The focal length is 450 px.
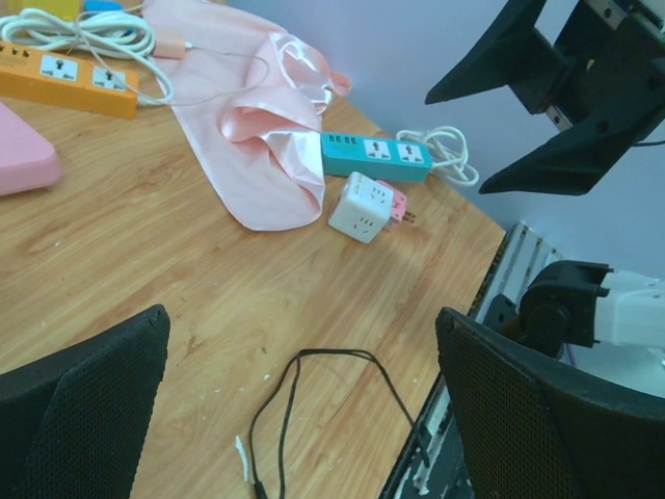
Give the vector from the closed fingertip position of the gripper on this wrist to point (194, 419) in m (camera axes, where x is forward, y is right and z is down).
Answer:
(0.196, -0.098, 0.114)

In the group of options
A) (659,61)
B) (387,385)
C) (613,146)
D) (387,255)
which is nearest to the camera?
(659,61)

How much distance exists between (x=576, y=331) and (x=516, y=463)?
1.345 ft

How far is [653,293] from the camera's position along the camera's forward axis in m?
0.41

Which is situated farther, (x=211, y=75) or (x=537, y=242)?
(x=537, y=242)

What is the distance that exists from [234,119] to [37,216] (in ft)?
0.85

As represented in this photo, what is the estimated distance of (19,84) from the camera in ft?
1.42

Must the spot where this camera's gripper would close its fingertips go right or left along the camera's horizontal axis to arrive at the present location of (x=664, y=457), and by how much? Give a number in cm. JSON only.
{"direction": "right", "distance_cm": 5.0}

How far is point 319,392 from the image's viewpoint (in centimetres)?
41.1

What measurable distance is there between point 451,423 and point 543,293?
0.524 ft

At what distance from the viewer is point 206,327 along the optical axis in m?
0.40

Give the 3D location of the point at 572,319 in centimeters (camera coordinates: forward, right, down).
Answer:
(44.5, 22.9, 6.8)

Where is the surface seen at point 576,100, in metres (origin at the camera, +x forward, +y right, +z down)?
(0.342, 0.178, -0.110)

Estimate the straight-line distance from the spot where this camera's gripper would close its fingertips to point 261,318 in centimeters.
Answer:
29.0

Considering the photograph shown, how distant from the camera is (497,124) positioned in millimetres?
723

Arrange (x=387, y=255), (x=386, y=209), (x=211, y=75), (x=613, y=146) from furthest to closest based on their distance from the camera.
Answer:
(x=211, y=75) > (x=387, y=255) > (x=386, y=209) > (x=613, y=146)

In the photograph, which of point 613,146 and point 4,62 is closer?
point 613,146

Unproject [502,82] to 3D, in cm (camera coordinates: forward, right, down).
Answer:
(37.9, 13.9, -13.7)

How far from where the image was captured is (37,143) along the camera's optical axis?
0.37 metres

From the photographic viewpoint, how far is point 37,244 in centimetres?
36.6

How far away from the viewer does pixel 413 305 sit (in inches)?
21.19

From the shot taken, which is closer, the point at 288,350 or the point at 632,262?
the point at 288,350

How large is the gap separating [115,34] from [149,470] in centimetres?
50.3

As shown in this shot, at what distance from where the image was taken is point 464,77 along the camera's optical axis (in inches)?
14.14

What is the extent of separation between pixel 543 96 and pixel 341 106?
0.43m

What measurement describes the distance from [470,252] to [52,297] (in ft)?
1.73

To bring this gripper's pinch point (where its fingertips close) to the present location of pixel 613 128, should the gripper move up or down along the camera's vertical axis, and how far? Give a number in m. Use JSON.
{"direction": "up", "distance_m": 0.093}
